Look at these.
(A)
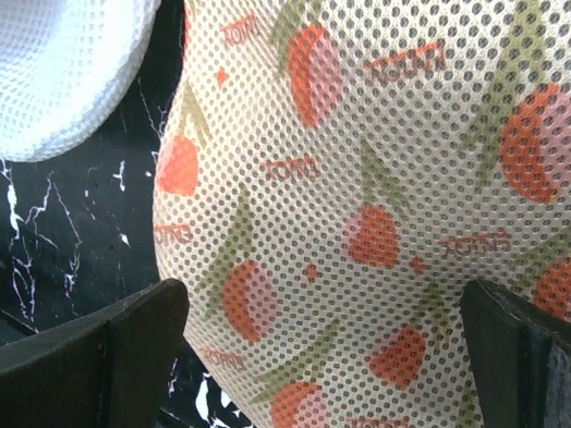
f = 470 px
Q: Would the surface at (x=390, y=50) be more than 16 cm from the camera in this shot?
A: Nope
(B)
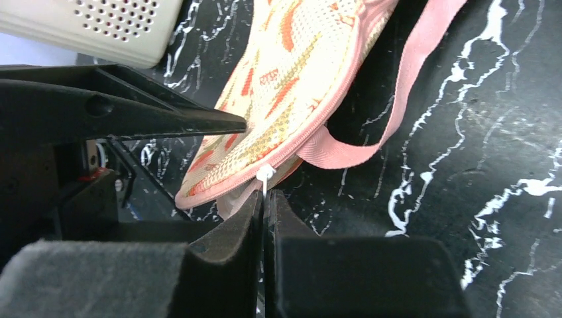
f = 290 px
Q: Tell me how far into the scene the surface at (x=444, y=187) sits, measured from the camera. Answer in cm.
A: 18.6 cm
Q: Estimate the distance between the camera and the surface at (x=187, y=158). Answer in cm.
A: 35.7 cm
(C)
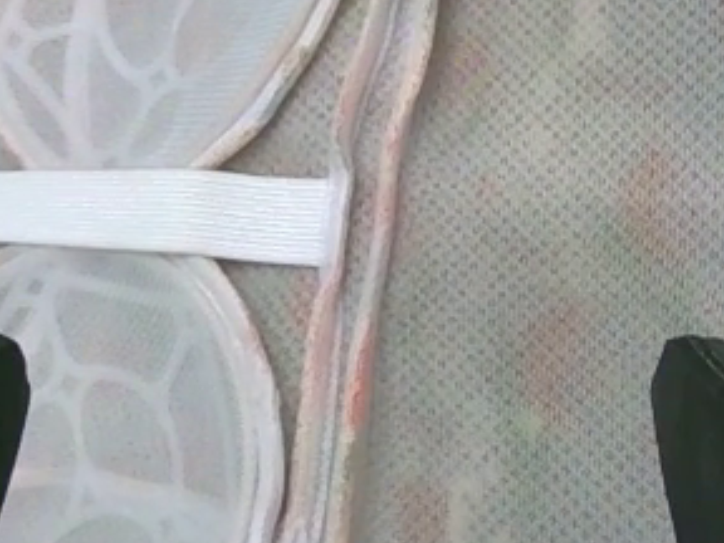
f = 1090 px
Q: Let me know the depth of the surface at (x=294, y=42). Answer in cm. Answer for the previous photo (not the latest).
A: 18.1 cm
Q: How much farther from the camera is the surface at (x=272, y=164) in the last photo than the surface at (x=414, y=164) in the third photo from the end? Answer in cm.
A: 16.2 cm
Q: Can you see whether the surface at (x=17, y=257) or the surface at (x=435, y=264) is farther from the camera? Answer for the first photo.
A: The surface at (x=17, y=257)
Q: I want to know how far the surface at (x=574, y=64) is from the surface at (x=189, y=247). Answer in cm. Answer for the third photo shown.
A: 10.9 cm
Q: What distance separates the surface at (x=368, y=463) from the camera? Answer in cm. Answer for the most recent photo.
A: 26.9 cm
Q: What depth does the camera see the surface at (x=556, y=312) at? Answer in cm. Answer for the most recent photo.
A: 26.0 cm
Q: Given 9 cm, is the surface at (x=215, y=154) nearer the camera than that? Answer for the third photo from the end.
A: Nope
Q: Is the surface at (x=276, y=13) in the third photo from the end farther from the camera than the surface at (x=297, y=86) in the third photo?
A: Nope
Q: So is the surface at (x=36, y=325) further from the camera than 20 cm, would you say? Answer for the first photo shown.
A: Yep
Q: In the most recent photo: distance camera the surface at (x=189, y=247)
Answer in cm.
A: 28.5 cm
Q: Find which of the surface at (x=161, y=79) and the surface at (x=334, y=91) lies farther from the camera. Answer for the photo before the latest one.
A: The surface at (x=161, y=79)
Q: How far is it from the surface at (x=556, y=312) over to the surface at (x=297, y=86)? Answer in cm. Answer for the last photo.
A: 8.8 cm
